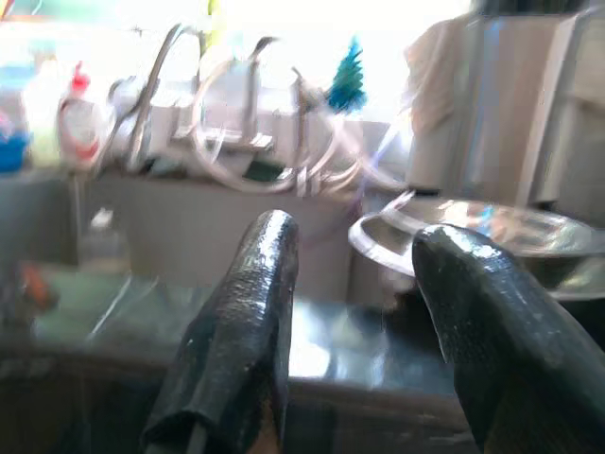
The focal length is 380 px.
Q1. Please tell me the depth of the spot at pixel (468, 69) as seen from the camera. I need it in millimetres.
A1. The depth is 425 mm.

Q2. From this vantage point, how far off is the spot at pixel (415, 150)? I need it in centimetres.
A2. Roughly 54.9 cm from the viewpoint.

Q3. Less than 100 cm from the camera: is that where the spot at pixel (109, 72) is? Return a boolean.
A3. true

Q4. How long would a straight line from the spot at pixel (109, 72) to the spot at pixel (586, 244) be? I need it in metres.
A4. Approximately 0.759 m.

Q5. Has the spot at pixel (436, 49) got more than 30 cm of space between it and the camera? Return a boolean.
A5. true

